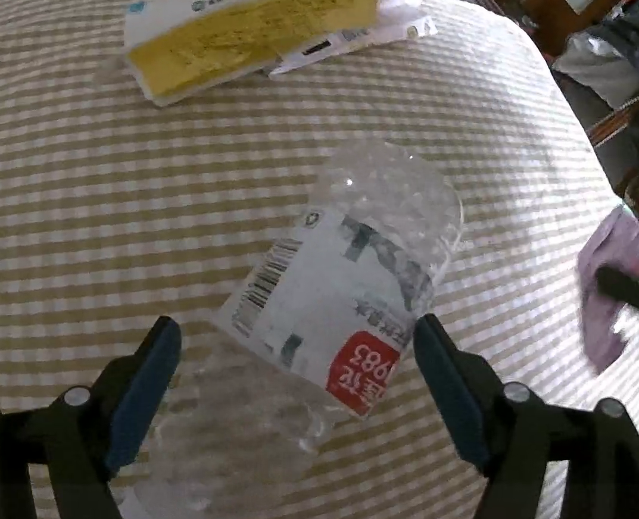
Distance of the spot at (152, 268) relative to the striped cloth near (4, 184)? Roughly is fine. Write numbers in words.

nine centimetres

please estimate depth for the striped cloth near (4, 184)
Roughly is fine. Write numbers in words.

twelve centimetres

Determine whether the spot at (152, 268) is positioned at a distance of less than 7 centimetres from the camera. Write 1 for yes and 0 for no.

0

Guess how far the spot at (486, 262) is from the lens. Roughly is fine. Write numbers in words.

twenty centimetres

